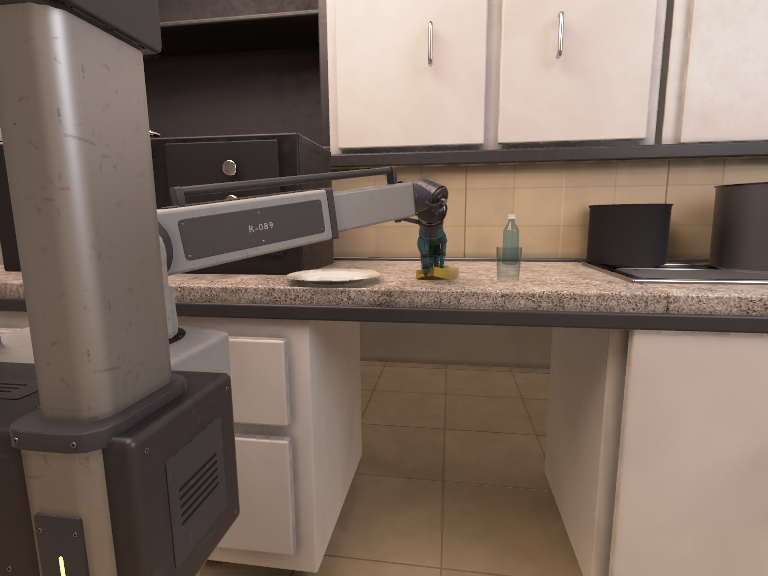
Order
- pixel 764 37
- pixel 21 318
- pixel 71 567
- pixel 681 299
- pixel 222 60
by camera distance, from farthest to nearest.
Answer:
pixel 222 60 > pixel 764 37 > pixel 21 318 > pixel 681 299 > pixel 71 567

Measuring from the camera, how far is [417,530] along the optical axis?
4.898 ft

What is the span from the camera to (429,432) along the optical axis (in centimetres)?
217.6

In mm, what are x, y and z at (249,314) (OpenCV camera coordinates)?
(-348, 69, 1114)

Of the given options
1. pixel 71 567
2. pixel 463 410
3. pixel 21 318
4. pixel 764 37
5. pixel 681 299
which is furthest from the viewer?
pixel 463 410

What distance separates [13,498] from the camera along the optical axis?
1.113 ft

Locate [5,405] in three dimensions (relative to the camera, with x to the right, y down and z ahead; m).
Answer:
(-0.334, 0.104, 0.379)

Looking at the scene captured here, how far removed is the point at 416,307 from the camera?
41.37 inches

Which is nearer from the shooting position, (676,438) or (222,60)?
(676,438)

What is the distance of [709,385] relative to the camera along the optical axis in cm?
97.9

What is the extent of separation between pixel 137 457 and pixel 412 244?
1.48m

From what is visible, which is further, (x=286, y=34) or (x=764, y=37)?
(x=286, y=34)

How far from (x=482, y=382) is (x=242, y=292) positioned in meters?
2.08

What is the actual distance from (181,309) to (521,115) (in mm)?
1313

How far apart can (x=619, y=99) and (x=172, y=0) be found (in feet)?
6.64

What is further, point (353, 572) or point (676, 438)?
point (353, 572)

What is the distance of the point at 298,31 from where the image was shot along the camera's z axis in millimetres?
1808

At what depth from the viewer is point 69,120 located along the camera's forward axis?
0.30m

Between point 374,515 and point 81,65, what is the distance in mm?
1617

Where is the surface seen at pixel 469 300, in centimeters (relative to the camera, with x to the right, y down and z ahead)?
(20.6, 3.0, 103.7)

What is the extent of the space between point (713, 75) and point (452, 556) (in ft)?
5.96

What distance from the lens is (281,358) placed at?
1120 millimetres

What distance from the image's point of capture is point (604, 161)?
157.0cm
